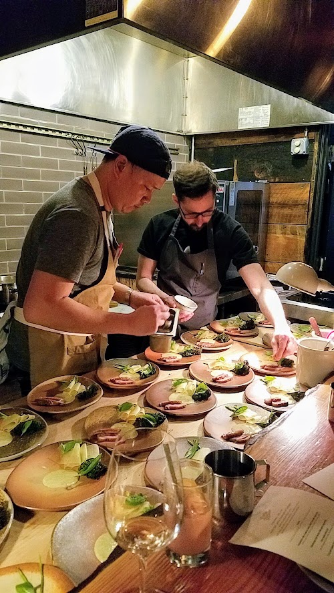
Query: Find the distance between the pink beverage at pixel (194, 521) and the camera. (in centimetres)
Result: Approximately 102.2 cm.
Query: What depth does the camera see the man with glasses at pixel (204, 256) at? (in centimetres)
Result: Approximately 240.5 cm.
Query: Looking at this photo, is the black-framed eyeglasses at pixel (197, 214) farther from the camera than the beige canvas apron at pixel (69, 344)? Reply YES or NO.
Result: YES.
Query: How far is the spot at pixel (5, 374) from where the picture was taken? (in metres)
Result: Approximately 1.890 m.
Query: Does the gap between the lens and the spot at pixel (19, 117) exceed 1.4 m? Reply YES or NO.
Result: YES.
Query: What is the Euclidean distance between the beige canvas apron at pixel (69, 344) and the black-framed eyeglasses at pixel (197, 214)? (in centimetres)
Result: Approximately 74.1 cm.
